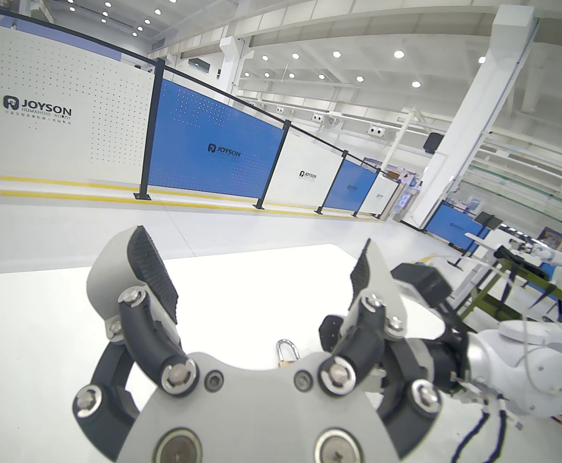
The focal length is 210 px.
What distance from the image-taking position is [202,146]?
2.086m

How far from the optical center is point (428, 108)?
5740mm

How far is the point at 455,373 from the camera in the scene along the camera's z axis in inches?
8.33

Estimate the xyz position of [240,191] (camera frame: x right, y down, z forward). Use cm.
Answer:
(-32.3, -53.1, 265.3)

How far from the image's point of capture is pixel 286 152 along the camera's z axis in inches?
108.86

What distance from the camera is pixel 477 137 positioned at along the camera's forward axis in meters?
3.596

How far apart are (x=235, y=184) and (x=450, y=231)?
549.6 cm

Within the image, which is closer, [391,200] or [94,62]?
[94,62]

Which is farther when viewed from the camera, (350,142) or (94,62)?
(350,142)

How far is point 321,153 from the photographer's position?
3.157m

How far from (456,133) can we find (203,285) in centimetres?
560.5

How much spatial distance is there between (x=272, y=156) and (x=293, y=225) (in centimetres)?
91.9

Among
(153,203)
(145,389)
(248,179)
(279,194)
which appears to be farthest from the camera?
(279,194)

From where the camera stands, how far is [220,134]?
2124mm

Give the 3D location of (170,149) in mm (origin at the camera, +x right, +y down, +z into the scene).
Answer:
(-886, -787, 1925)

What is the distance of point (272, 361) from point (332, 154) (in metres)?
3.469

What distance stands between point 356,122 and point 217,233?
6762 millimetres

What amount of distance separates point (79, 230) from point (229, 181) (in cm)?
153.7

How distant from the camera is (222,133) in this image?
7.006 feet

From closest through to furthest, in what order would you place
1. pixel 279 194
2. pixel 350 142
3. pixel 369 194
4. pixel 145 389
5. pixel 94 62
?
pixel 145 389 → pixel 94 62 → pixel 279 194 → pixel 369 194 → pixel 350 142

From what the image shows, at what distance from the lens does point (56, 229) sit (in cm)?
123.0

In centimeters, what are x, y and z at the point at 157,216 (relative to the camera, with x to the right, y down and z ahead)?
(-91.8, -14.9, 176.8)

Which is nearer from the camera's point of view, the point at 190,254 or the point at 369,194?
the point at 190,254
